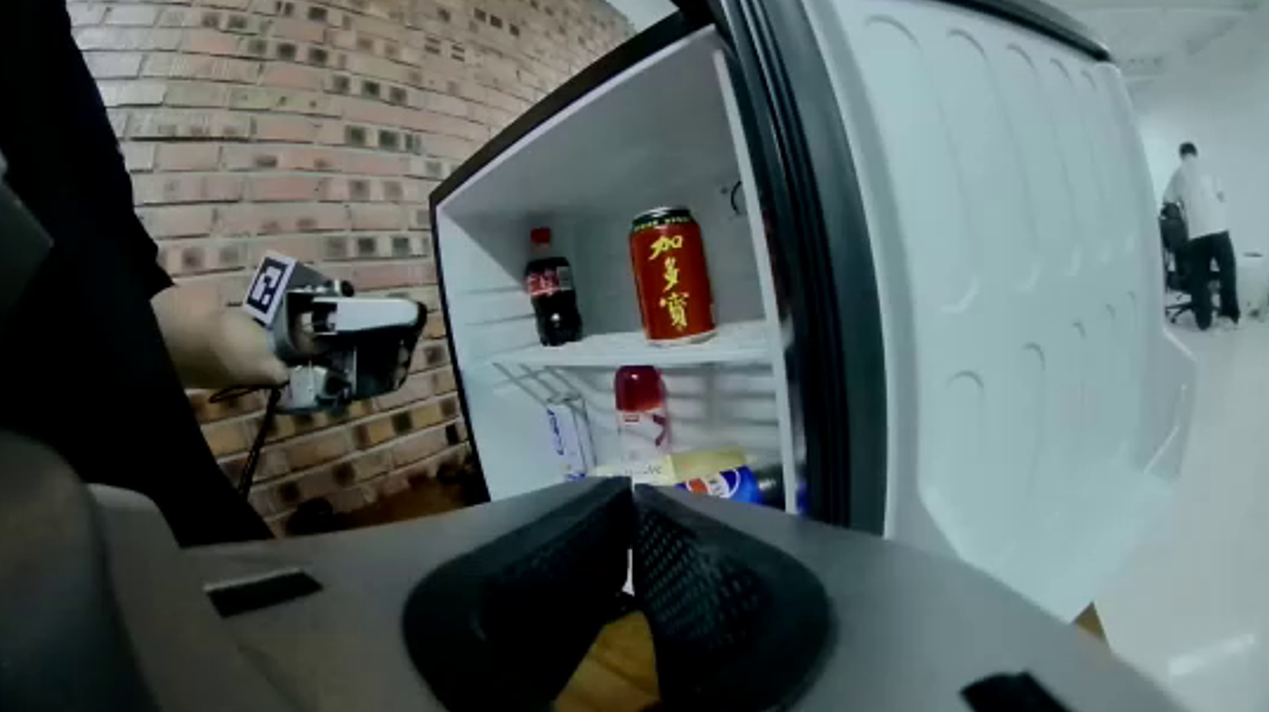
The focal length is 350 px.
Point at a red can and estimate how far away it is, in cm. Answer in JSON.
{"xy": [668, 279], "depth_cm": 30.3}
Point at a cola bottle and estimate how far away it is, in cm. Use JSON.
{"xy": [553, 288], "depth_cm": 45.5}
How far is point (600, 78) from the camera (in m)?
0.228
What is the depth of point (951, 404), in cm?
13.6
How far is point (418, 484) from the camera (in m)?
0.616
